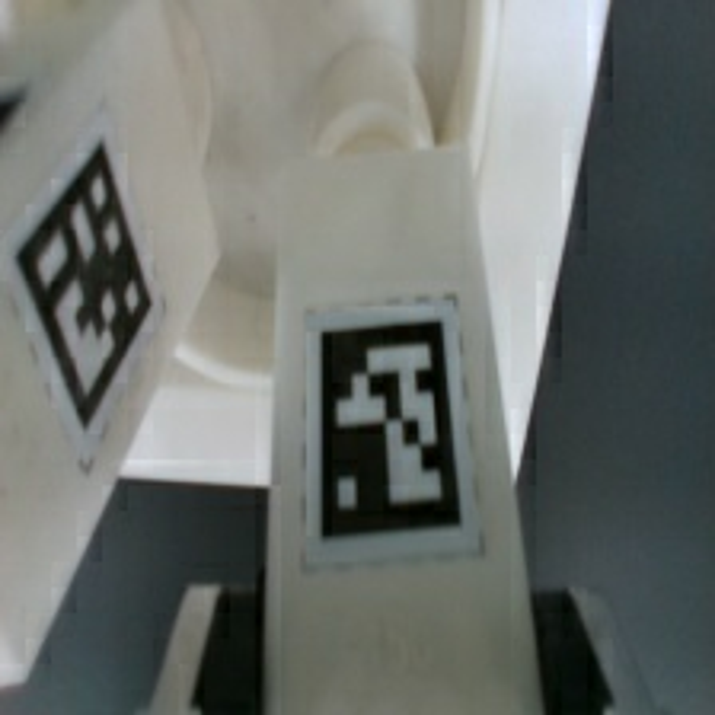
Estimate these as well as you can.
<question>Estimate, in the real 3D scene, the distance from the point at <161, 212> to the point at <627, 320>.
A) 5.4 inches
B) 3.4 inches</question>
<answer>A) 5.4 inches</answer>
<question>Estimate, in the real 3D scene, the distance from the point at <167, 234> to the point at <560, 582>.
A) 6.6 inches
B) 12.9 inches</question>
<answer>A) 6.6 inches</answer>
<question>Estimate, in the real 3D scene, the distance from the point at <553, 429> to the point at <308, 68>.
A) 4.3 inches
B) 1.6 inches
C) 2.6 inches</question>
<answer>A) 4.3 inches</answer>
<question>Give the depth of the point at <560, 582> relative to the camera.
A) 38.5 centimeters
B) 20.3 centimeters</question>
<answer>B) 20.3 centimeters</answer>
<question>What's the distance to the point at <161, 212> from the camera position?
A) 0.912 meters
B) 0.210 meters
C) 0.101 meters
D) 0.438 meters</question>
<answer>C) 0.101 meters</answer>
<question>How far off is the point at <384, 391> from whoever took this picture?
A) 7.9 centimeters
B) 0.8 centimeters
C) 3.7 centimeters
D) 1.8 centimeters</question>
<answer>A) 7.9 centimeters</answer>
